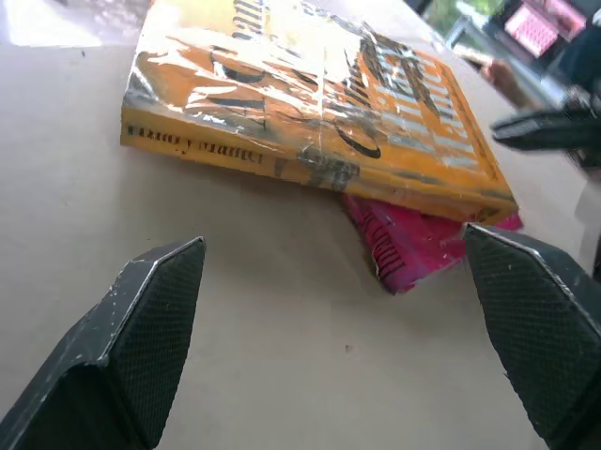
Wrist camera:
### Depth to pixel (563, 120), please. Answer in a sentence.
The distance from the camera to pixel (563, 120) is 0.261 metres.

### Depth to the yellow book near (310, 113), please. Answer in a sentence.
The distance from the camera to the yellow book near (310, 113) is 0.174 metres.

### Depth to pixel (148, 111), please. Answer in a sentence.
The distance from the camera to pixel (148, 111) is 0.134 metres.

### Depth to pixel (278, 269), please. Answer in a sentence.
The distance from the camera to pixel (278, 269) is 0.164 metres.

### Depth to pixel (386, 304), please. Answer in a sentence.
The distance from the camera to pixel (386, 304) is 0.181 metres.

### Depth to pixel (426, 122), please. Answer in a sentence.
The distance from the camera to pixel (426, 122) is 0.221 metres.

